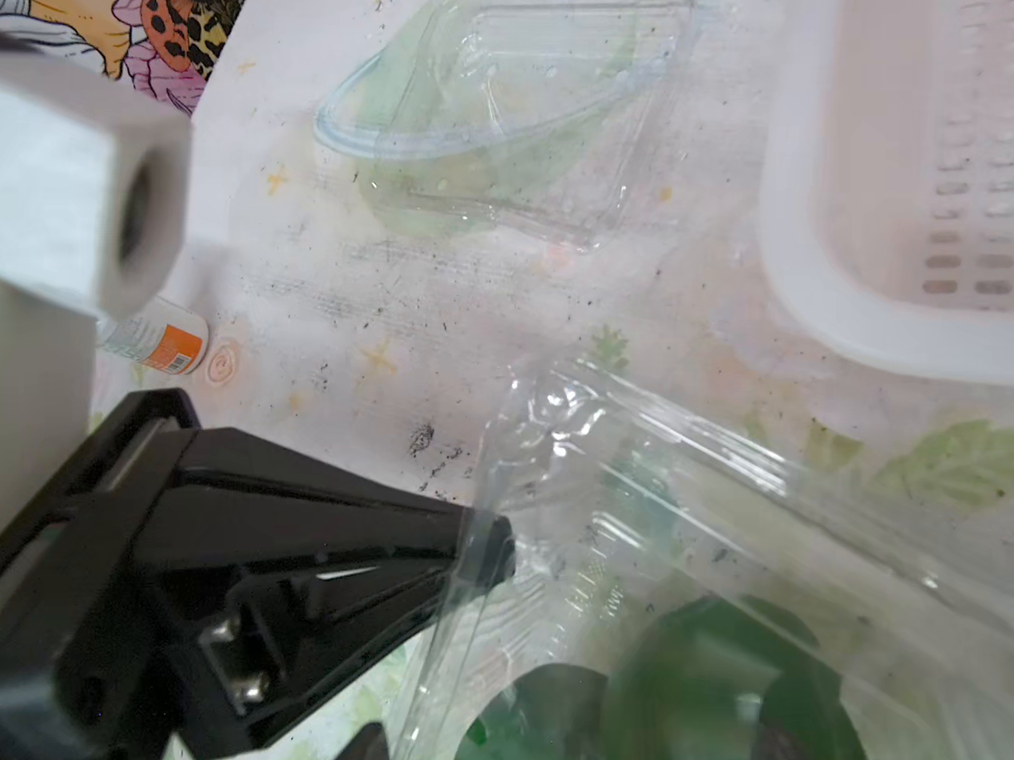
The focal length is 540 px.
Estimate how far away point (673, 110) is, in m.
0.267
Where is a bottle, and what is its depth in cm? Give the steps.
Location: (162, 338)
Edge pixels: (141, 363), (164, 299)
Size in the image = sqrt((164 - 141)^2 + (363 - 299)^2) = 68 px
Physical size ≈ 4.1 cm
Distance from the camera = focal length * physical size / size in the image = 540 * 4.1 / 68 = 32.6 cm
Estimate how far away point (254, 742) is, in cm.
13.7
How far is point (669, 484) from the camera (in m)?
0.226
